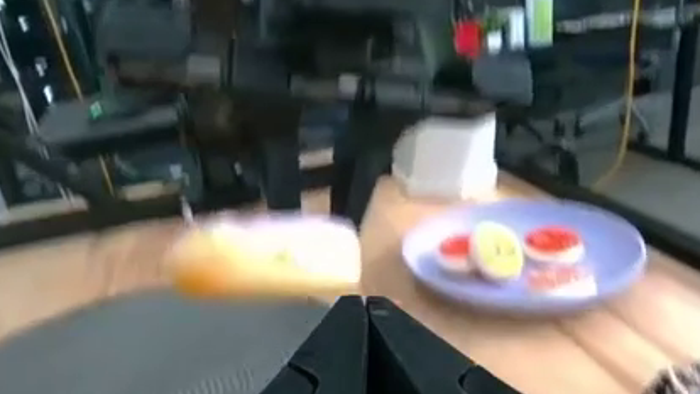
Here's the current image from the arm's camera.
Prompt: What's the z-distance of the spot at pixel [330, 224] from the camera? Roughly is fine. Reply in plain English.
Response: The camera sees the spot at pixel [330, 224] at a depth of 0.21 meters.

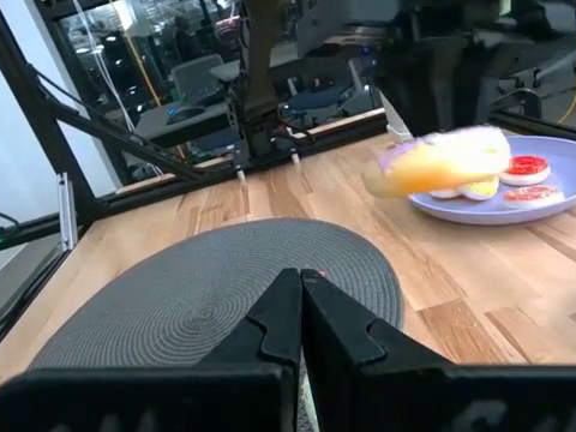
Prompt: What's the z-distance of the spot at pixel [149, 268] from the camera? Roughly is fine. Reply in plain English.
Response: The camera sees the spot at pixel [149, 268] at a depth of 0.50 meters.

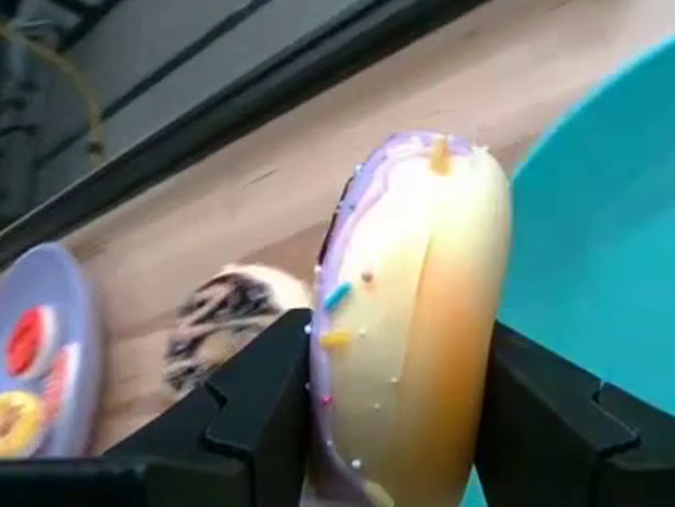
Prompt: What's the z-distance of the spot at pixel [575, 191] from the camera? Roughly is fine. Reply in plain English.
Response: The camera sees the spot at pixel [575, 191] at a depth of 0.17 meters.

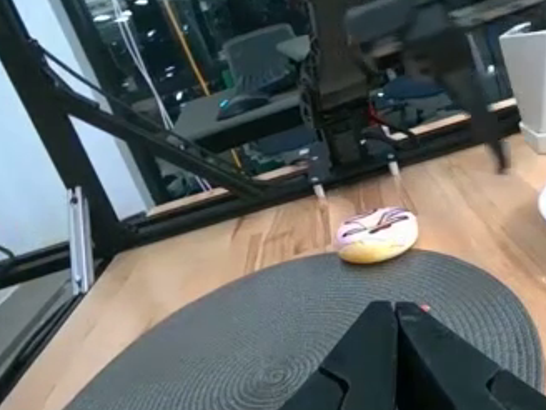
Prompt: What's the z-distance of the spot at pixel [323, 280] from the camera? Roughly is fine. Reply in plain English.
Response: The camera sees the spot at pixel [323, 280] at a depth of 0.51 meters.

